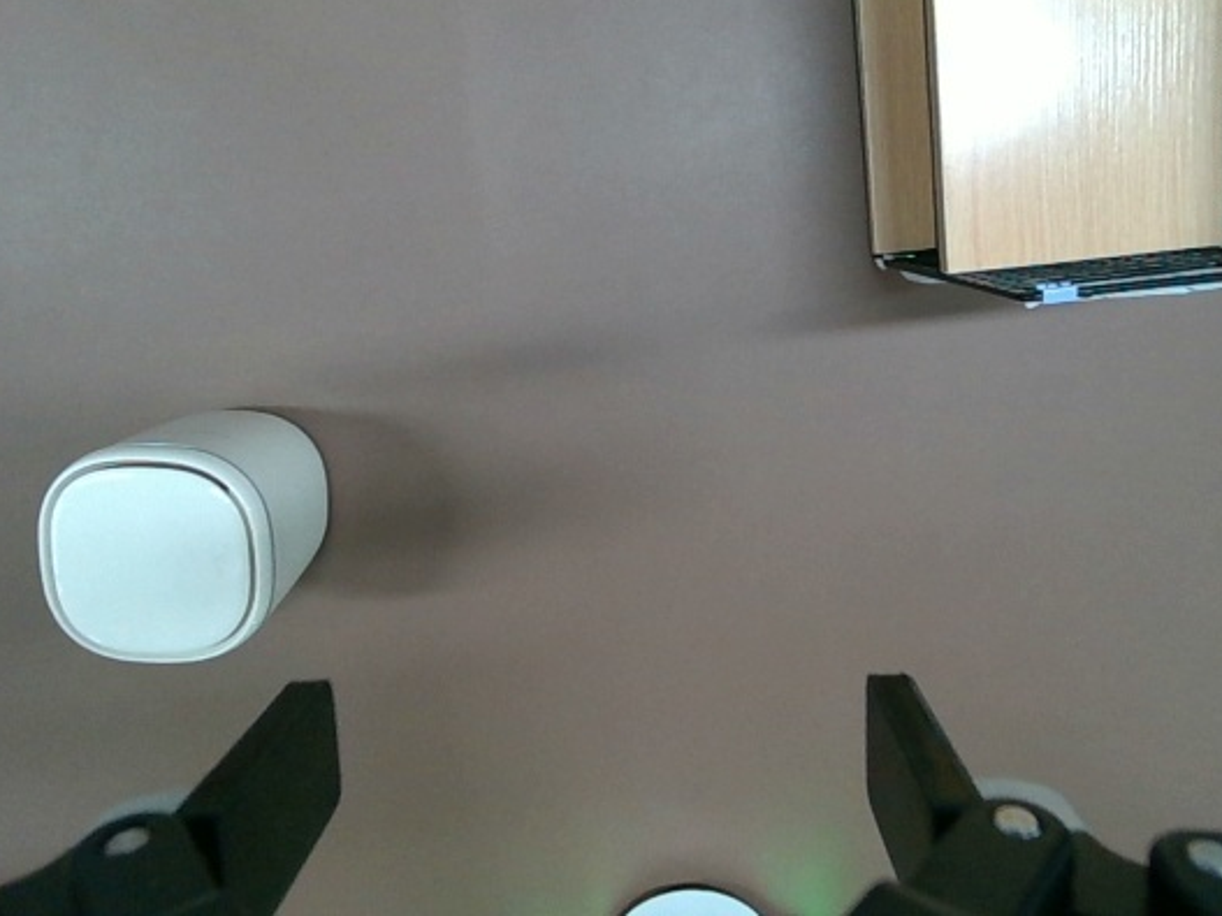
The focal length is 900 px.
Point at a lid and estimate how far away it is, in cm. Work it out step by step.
Position in the image: (149, 543)
Edge pixels: (42, 562), (258, 562)
Size in pixels = 258 - 42 = 216 px
Physical size ≈ 12.4 cm
Depth = focal length · physical size / size in pixels = 900 · 12.4 / 216 = 51.7 cm
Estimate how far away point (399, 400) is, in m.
0.648
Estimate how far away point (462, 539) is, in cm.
66.7
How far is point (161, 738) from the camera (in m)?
0.690
